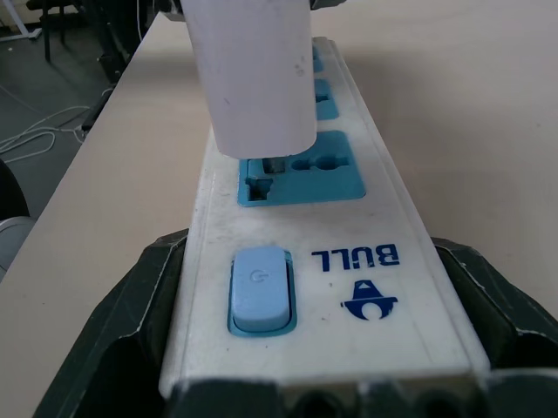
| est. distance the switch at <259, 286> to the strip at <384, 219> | 0.033 m |
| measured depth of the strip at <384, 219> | 0.079 m |
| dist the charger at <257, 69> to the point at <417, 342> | 0.057 m |
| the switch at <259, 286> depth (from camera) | 0.067 m |
